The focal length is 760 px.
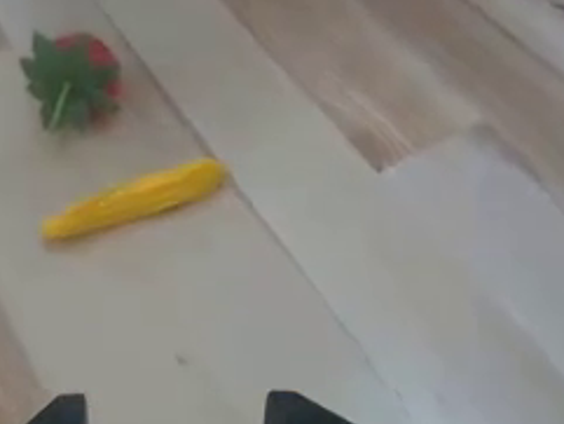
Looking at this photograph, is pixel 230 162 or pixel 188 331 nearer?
pixel 188 331

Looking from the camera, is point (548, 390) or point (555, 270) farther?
point (555, 270)

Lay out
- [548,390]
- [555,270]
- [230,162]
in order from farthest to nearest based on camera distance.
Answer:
[230,162] → [555,270] → [548,390]

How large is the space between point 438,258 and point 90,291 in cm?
11.5

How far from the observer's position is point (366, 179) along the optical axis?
0.28m

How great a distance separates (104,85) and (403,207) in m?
0.12

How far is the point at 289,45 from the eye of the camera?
32.4 cm

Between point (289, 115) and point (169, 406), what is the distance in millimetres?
124

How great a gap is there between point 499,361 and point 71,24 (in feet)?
0.74

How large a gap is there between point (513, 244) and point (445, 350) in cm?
4.5

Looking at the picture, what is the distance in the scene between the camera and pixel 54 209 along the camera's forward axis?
277 mm

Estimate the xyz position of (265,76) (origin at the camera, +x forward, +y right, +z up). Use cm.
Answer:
(31.5, -0.8, 5.3)

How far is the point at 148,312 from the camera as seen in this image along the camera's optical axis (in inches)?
9.86

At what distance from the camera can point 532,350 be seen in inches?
9.60

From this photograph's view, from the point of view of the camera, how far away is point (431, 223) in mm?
272

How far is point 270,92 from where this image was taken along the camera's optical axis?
309 mm

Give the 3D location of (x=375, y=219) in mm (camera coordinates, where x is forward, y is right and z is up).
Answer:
(272, 30, -3)

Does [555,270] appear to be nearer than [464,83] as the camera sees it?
Yes

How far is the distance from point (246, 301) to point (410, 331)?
0.05 metres

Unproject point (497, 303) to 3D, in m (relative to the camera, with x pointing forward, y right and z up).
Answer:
(0.253, 0.064, -0.029)

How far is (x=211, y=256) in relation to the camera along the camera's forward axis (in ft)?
0.86

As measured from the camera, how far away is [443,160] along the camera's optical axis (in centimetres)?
28.7

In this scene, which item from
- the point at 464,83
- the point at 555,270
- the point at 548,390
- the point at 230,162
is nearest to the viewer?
the point at 548,390
